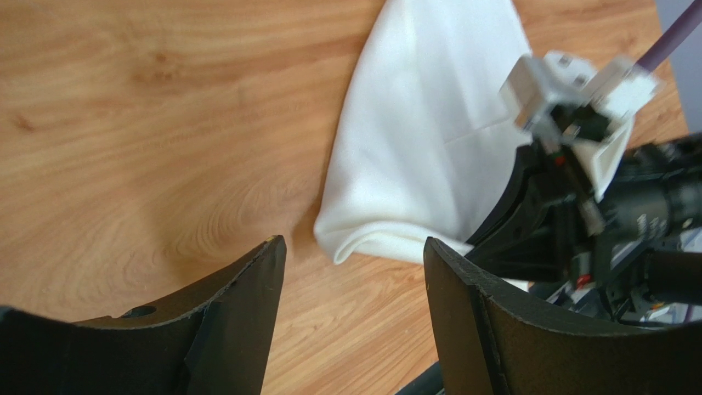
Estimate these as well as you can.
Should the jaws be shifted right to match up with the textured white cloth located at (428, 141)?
Yes
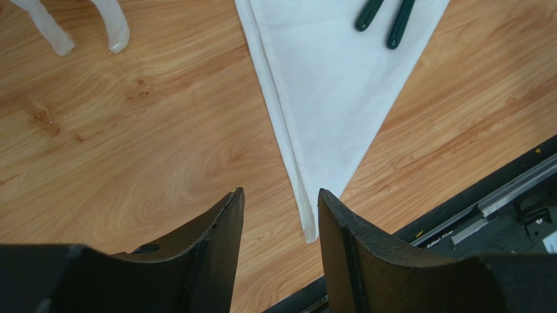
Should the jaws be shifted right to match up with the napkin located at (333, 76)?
Yes
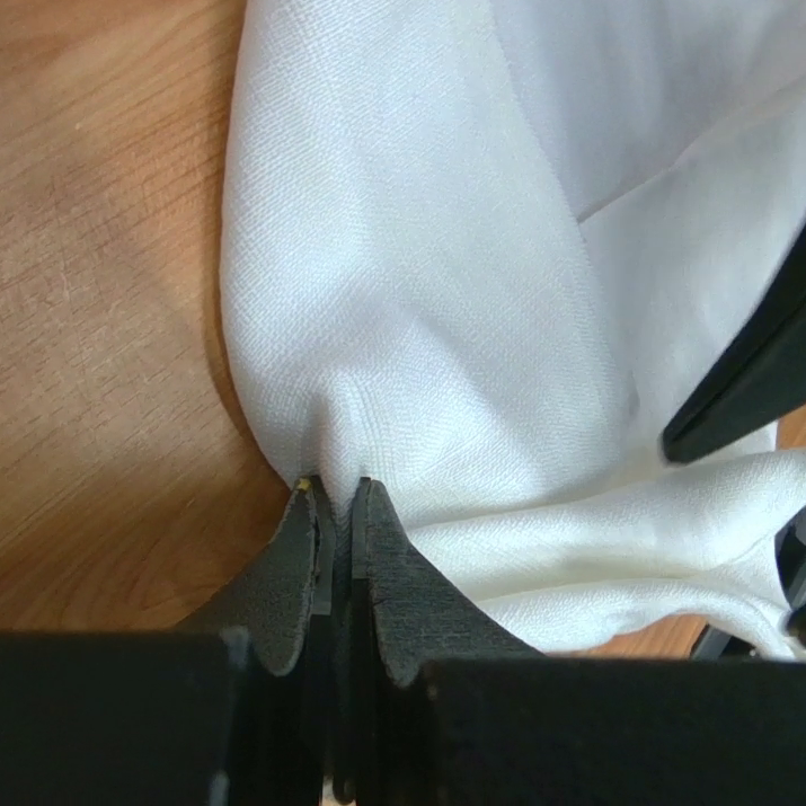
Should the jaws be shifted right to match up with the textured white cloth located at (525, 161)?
Yes
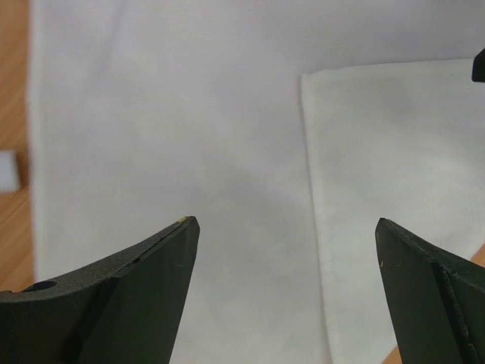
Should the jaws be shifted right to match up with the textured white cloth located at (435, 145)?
Yes
